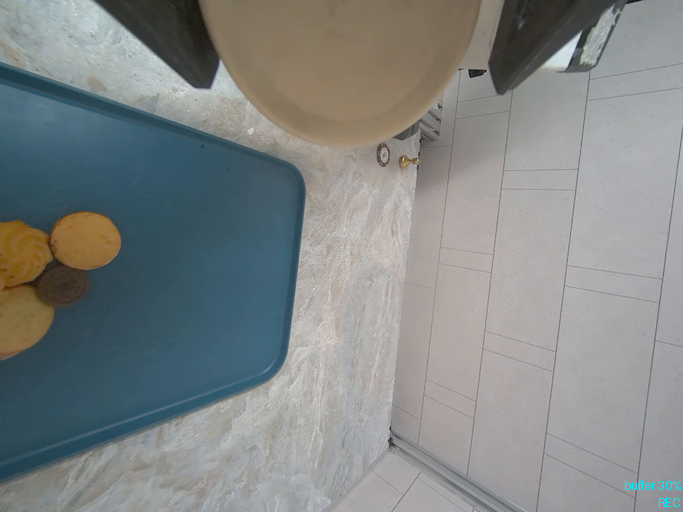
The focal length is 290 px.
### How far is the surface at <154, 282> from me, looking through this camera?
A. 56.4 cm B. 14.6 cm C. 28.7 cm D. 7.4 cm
C

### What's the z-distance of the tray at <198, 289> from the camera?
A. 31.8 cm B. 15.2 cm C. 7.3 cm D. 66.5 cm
A

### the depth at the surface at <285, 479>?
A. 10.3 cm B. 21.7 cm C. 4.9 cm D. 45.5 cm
D

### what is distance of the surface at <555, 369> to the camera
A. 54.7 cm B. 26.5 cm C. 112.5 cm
A

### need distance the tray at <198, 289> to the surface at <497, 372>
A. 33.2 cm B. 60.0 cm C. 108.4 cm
B

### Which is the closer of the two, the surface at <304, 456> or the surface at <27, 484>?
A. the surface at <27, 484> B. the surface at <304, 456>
A

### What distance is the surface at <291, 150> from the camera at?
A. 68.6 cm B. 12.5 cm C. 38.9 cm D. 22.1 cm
C

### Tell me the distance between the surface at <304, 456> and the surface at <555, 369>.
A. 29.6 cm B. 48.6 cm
B

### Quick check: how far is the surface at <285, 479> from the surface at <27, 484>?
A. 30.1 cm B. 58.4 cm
A

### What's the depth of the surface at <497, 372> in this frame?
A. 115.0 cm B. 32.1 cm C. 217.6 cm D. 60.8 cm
D

